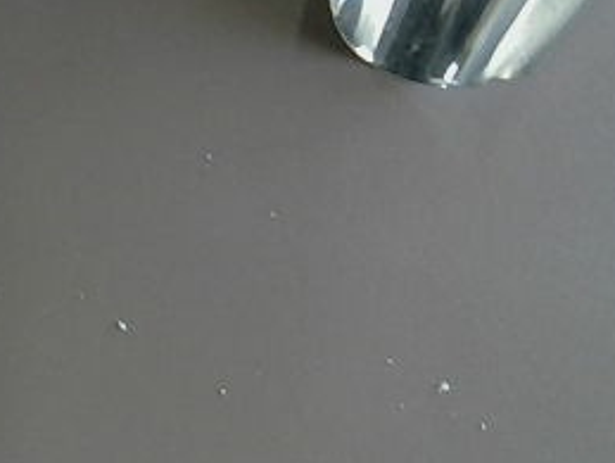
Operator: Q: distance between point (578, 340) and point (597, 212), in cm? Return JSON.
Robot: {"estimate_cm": 4.0}
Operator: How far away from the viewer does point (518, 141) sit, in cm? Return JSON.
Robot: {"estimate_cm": 35.0}
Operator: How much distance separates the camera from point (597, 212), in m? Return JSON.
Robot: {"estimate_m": 0.354}
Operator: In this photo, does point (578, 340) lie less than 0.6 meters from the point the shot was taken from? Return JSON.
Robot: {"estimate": true}
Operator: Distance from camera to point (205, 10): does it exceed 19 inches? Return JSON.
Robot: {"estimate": false}
